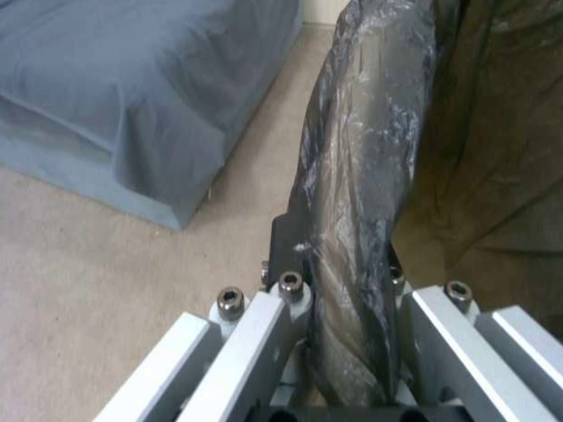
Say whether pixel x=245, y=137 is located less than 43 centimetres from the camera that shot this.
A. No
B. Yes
A
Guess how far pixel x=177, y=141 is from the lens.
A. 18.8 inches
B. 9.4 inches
A
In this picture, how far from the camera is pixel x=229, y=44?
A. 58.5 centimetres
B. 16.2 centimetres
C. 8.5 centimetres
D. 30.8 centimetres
A
